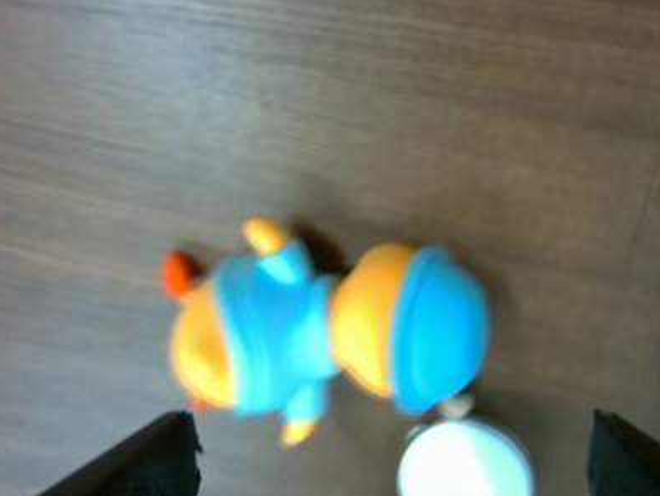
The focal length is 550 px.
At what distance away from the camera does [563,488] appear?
21.6 centimetres

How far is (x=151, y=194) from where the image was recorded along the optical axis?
0.21 m

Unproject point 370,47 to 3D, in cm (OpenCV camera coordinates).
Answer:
(1.5, -7.0, 19.0)

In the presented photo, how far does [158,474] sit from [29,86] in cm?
18.0

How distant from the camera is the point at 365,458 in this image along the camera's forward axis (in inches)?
8.91

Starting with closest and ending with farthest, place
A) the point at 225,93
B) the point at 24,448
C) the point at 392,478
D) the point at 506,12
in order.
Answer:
the point at 506,12 < the point at 225,93 < the point at 392,478 < the point at 24,448

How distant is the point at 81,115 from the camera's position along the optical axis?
0.697ft

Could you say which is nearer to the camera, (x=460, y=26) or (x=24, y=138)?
(x=460, y=26)

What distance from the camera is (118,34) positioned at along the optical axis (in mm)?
204

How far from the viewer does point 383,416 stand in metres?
0.22

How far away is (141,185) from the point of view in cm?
21.5

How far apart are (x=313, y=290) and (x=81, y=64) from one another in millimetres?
119

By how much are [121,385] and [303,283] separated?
4.07 inches

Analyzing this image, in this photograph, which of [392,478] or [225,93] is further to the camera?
[392,478]

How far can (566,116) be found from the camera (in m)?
0.18

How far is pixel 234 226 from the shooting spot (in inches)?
8.37

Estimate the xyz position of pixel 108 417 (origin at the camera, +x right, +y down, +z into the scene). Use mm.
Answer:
(-92, 71, 240)

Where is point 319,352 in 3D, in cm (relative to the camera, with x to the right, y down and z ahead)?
(-0.3, 3.4, 18.0)

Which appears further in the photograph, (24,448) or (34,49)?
(24,448)

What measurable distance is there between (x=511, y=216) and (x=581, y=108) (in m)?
0.04

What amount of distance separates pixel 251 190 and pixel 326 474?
122mm

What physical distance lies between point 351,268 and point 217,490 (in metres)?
0.12

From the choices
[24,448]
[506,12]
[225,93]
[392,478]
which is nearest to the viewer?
[506,12]
